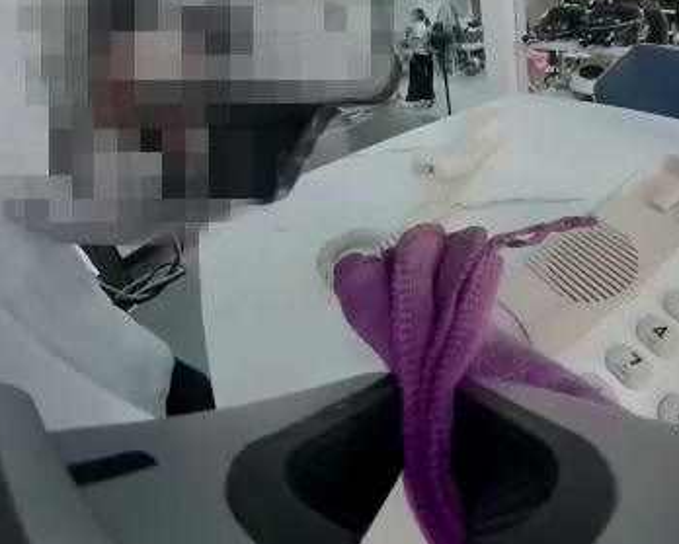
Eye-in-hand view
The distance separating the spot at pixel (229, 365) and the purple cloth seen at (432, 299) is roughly 16.9 centimetres.
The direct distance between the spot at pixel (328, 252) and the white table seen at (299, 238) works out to 6.8 centimetres.
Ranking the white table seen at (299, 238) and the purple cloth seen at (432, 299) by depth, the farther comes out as the white table.
